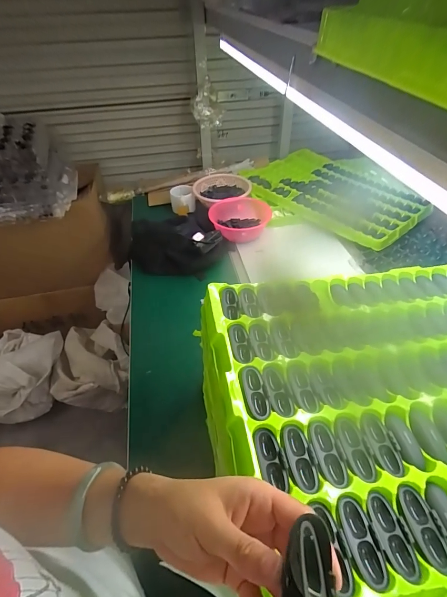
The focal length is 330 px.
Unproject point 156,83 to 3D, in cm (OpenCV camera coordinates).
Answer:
(-26.4, -84.5, 127.9)

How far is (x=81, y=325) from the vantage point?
150.3 cm

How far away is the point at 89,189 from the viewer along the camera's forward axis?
128.7cm

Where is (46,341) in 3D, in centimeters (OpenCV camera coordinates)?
(-70.8, 17.1, 129.6)

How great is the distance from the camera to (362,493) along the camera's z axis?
30.9cm

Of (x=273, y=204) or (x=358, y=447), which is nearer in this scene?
(x=358, y=447)

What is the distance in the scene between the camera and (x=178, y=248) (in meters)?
0.90

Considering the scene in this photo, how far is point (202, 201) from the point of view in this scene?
109.9 centimetres

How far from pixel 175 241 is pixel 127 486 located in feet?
2.33

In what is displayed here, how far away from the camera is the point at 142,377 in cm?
70.4

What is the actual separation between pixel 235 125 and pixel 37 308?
1.16m

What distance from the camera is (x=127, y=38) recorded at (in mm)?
1177

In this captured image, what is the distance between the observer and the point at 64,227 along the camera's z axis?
1234 millimetres

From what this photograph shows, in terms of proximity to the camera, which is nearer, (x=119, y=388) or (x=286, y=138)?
(x=119, y=388)

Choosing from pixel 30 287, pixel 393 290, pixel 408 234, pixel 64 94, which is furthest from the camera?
pixel 30 287

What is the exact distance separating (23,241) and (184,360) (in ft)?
3.08

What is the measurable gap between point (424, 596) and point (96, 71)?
156.8cm

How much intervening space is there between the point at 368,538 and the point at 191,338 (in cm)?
50.5

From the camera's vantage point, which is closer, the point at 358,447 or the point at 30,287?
the point at 358,447

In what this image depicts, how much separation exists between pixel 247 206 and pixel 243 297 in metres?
0.64

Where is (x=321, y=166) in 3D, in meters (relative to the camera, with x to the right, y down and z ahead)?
(0.374, -0.507, 1.246)

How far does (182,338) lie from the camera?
2.412 feet

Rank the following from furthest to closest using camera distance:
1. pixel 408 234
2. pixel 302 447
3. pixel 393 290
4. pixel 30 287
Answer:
pixel 30 287
pixel 408 234
pixel 393 290
pixel 302 447
